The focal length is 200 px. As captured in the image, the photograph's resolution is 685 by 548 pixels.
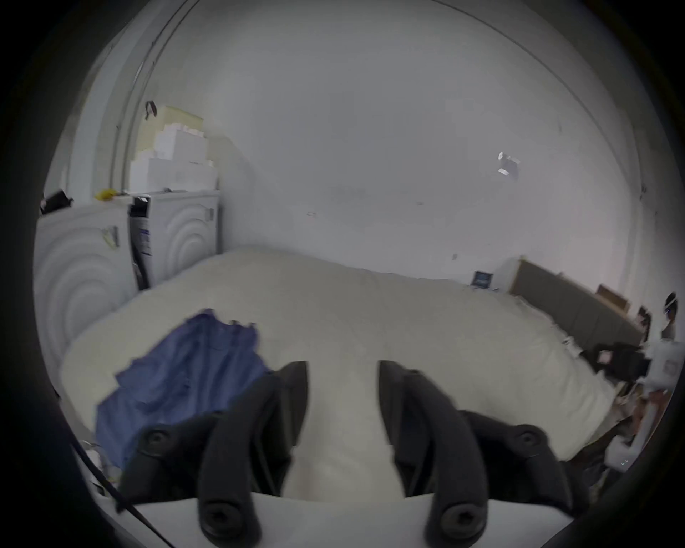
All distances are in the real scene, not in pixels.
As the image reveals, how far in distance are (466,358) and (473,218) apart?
1050mm

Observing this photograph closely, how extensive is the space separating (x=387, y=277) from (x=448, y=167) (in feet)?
2.73

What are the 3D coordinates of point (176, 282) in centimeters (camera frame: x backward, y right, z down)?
(-60.0, -63.2, 3.1)

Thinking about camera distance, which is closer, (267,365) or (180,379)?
(180,379)

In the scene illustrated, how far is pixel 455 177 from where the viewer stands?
109.3 cm

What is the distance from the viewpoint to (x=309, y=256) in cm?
126.2

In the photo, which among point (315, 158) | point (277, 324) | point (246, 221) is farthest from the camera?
point (246, 221)

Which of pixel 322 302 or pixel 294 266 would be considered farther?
pixel 294 266

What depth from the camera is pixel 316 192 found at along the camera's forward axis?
1159mm

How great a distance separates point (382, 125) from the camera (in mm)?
1004

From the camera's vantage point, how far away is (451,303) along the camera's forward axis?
92.0 centimetres

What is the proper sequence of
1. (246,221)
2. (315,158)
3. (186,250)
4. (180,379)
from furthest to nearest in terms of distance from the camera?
1. (246,221)
2. (315,158)
3. (186,250)
4. (180,379)

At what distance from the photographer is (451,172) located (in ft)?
3.55

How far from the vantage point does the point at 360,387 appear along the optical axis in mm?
399

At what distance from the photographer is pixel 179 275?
2.162 feet

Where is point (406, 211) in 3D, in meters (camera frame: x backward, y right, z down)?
(-1.182, 0.396, -0.396)

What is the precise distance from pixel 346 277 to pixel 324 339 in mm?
504

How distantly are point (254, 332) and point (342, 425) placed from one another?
1.014 ft

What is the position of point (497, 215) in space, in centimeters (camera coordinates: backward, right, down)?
(-115.4, 112.0, -43.1)

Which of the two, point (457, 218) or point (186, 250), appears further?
point (457, 218)

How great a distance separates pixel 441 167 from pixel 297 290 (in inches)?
44.92

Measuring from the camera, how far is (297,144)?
3.465 ft

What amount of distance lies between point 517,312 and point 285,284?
1.29 meters
